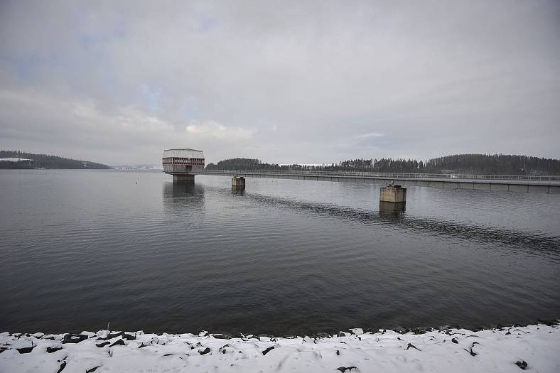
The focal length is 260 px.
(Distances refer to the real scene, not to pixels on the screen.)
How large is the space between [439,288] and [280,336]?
11.7 meters

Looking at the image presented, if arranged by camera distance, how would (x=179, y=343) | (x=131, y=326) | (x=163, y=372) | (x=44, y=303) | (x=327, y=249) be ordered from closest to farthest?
(x=163, y=372)
(x=179, y=343)
(x=131, y=326)
(x=44, y=303)
(x=327, y=249)

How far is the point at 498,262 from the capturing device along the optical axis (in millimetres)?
22842

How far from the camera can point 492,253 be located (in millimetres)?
25665

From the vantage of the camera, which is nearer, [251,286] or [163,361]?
[163,361]

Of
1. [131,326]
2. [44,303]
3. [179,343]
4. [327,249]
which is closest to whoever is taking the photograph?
[179,343]

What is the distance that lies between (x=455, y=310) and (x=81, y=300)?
20.4 meters

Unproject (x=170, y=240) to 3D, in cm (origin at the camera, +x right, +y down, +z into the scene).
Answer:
(-1142, 570, 2728)

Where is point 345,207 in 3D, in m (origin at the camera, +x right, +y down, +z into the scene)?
(13.56, 4.55, 54.65)

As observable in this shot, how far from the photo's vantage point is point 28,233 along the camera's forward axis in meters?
28.9

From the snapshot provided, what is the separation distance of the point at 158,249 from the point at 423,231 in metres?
32.2

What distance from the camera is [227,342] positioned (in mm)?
10109

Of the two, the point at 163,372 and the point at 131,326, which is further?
the point at 131,326

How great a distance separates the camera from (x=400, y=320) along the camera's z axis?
1296 cm

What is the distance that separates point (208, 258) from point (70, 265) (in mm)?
10132

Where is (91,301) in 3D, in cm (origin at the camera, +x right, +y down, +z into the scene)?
(-1034, 634, 1425)

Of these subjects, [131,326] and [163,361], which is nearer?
[163,361]

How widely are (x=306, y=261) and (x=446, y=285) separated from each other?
9.83m

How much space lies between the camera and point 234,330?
11.7 meters

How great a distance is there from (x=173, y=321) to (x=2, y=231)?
3120 cm

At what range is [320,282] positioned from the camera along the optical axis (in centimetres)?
1728

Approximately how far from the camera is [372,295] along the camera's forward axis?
1550 cm

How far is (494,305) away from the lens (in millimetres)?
14897
